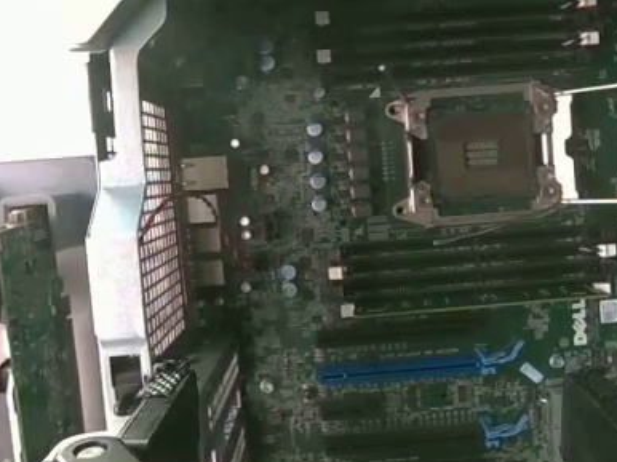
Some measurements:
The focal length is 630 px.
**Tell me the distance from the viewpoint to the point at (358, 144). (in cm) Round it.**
34 centimetres.

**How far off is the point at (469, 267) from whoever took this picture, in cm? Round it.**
35 centimetres.

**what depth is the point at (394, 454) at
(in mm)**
364 millimetres.

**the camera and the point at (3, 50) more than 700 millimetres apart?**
Nope.

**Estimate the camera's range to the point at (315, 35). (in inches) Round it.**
13 inches.

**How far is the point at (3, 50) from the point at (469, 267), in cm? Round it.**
30 centimetres.

